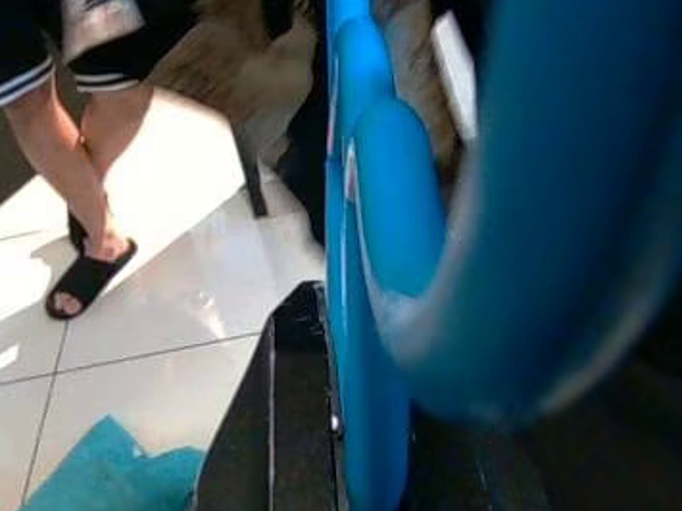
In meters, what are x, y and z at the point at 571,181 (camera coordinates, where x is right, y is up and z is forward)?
(0.015, 0.005, 0.050)

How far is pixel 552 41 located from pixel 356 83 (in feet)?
0.143

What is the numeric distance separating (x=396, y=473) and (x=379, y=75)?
0.148 ft

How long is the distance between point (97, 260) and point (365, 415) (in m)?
1.344

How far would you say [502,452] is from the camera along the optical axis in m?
0.074

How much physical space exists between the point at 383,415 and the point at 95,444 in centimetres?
108.6

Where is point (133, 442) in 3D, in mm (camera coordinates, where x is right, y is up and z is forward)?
(-288, -257, 1064)

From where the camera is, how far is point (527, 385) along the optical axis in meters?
0.055

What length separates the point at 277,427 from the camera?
0.232ft

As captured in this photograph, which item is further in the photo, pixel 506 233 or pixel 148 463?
pixel 148 463

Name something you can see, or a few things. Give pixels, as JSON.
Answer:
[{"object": "hanger", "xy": [362, 214]}]

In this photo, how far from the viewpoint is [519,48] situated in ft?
0.160

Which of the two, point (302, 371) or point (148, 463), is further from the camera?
point (148, 463)

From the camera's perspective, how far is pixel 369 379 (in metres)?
0.071

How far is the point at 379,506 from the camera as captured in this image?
0.072 m

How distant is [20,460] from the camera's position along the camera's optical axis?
109.7cm

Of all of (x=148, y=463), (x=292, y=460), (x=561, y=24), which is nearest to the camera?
(x=561, y=24)

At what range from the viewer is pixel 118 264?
135.1cm
